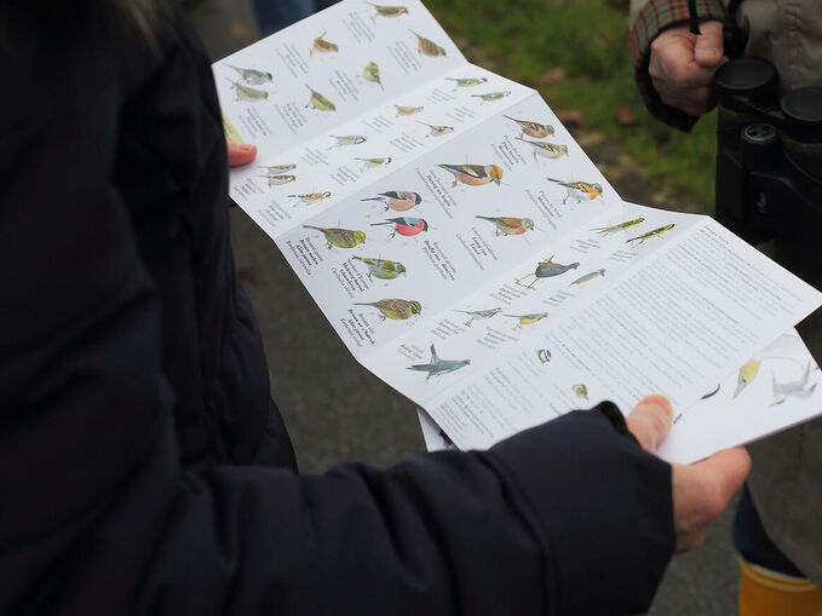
The width across the bird identification guide seen at [496, 243] works out to eighteen centimetres.
The bird identification guide seen at [496, 243] is at a depth of eighty-six centimetres.
